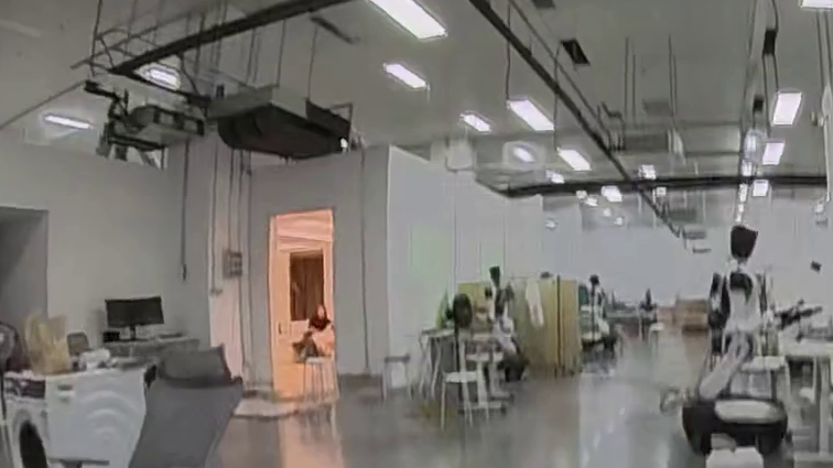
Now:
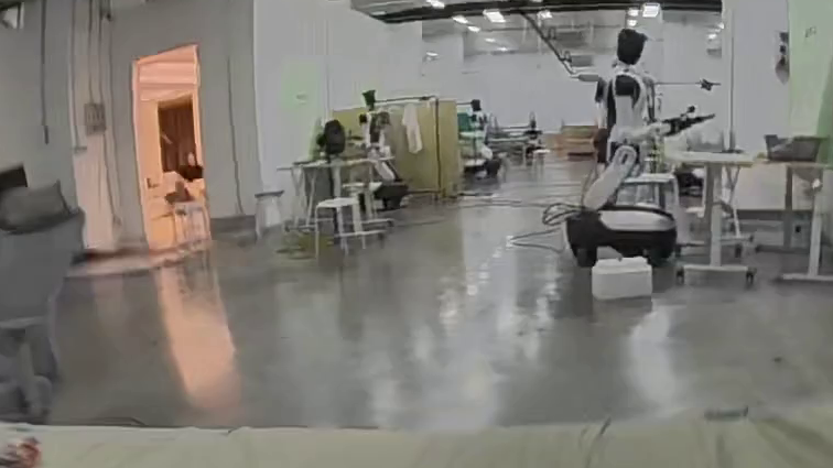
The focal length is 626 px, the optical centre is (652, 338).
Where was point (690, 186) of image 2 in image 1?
[801, 368]
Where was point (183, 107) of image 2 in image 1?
[314, 259]
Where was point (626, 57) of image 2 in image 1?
[738, 252]
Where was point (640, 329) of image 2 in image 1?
out of view
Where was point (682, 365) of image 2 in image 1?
out of view
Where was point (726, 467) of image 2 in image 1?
out of view
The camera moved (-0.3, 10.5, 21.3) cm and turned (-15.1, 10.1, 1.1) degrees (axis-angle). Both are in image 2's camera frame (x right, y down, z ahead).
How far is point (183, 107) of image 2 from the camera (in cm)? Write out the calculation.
Same point in image 1: (314, 259)
Lens distortion: too large to triangulate
Depth by eye ~ 558.6 cm
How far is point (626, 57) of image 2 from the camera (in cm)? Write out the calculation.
Same point in image 1: (738, 252)
Lens distortion: too large to triangulate
Depth by eye ~ 376.8 cm
